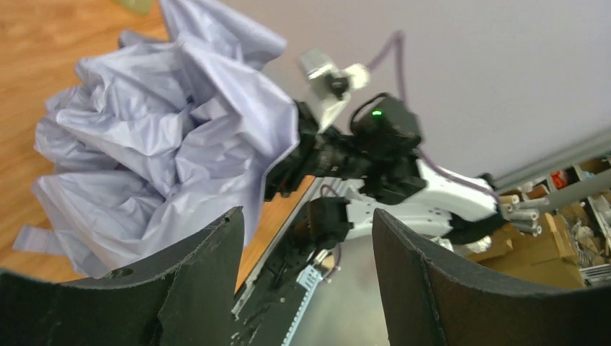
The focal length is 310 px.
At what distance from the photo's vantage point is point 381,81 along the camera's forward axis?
71.5cm

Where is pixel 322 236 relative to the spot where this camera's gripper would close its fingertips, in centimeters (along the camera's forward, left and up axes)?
(40.1, -2.1, -9.0)

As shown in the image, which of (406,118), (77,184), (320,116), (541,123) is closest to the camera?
(77,184)

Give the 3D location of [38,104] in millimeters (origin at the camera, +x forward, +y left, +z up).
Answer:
(461, 409, 106)

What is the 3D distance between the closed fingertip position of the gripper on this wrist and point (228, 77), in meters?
0.14

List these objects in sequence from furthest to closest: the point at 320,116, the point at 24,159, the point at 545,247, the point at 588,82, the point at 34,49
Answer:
the point at 545,247
the point at 588,82
the point at 34,49
the point at 24,159
the point at 320,116

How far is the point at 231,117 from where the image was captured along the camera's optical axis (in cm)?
24.3

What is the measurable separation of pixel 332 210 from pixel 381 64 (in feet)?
1.18

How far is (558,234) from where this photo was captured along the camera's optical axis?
2519mm

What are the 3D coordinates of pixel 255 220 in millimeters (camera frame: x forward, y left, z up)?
(278, 50, -39)

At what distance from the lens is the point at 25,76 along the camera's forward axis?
466mm

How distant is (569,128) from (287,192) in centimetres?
61.6

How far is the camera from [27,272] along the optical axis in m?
0.37

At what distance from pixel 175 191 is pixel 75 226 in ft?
0.23

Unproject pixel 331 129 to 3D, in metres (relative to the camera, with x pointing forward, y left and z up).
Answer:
(0.365, -0.024, 0.054)

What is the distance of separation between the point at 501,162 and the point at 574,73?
217 millimetres

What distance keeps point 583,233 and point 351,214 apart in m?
4.58

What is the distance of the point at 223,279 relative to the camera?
0.357 ft

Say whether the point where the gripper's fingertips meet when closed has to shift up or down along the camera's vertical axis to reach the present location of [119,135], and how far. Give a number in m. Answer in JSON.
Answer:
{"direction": "up", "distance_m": 0.046}

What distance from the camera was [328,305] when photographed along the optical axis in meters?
0.63

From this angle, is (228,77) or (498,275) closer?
(498,275)

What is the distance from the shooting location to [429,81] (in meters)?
0.67

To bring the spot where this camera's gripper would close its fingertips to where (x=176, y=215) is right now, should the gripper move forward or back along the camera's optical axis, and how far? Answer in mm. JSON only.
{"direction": "forward", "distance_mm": 86}

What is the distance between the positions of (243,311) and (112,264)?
33.5 cm

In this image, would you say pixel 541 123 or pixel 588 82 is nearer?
pixel 588 82

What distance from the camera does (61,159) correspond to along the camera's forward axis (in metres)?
0.23

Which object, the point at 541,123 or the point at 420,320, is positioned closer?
the point at 420,320
